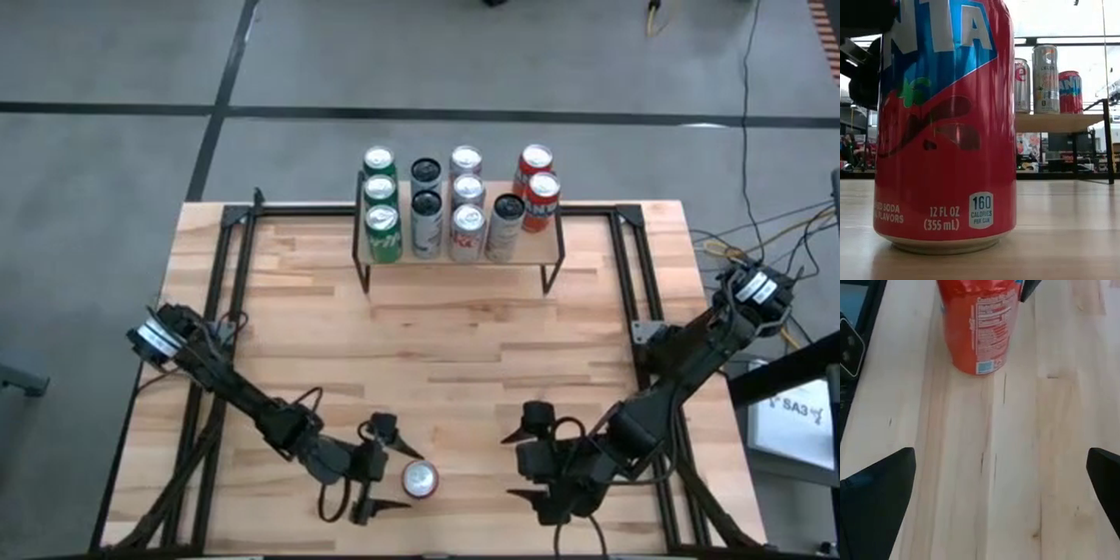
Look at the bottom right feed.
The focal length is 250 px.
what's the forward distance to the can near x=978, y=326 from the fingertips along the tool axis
It's 11.1 cm.
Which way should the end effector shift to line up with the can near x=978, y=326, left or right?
That's left.
